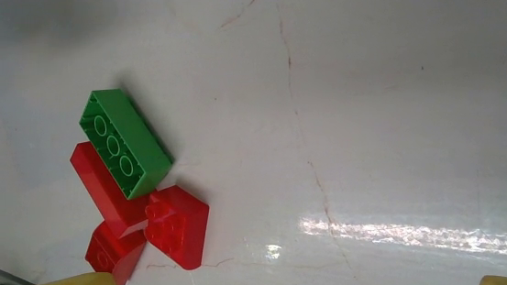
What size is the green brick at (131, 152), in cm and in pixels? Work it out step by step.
Physical size ≈ 6.8 cm
Edge pixels: (93, 92), (154, 187)
Size in the image = √((154 - 93)² + (187 - 92)²) = 113 px
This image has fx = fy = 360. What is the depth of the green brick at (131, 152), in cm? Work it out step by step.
Depth = focal length × physical size / size in the image = 360 × 6.8 / 113 = 21.7 cm
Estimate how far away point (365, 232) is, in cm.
16.3
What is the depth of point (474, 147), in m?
0.13
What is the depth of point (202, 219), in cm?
21.6
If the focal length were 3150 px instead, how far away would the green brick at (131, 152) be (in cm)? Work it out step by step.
Depth = focal length × physical size / size in the image = 3150 × 6.8 / 113 = 189.6 cm
